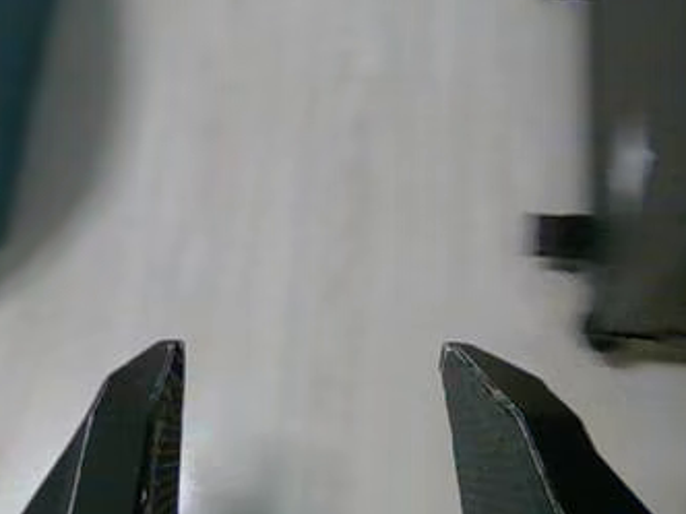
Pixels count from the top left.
The z-distance from the camera to the spot at pixel (36,197) is 80.5 centimeters.
Along the depth axis, the spot at pixel (81,1) lies beyond the spot at pixel (133,300) by 12.2 centimeters.
Seen from the camera, the spot at pixel (567,257) lies at a depth of 74.7 centimeters.
The distance from the camera to the spot at pixel (358,349) is 74.1 centimeters.
The distance from the camera to the spot at pixel (145,508) is 7.6 centimeters.
